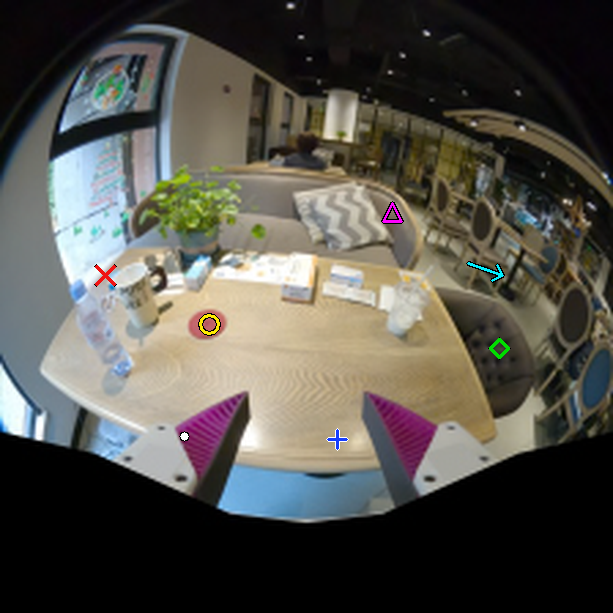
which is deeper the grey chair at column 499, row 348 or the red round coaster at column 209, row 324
the grey chair
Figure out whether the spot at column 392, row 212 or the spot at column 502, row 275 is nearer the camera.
the spot at column 392, row 212
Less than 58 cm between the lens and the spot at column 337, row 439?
yes
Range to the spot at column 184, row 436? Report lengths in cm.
8.6 cm
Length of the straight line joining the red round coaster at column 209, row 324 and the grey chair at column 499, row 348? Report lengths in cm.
101.4 cm
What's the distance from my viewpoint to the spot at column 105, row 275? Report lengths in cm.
59.8 cm
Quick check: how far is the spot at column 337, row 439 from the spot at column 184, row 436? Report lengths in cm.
32.0 cm
